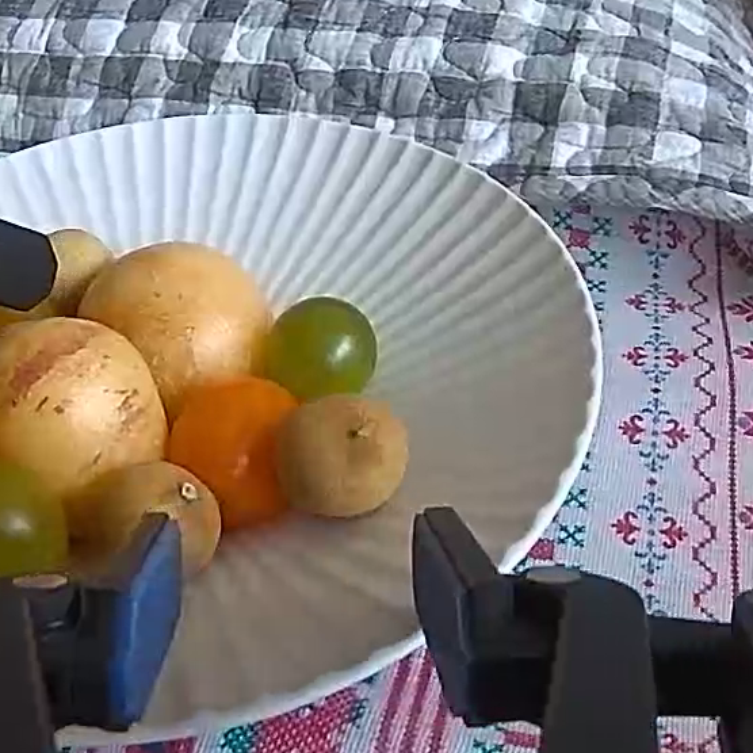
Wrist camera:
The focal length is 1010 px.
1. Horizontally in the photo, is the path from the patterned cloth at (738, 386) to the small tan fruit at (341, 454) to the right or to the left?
left
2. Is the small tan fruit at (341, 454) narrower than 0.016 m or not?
No.
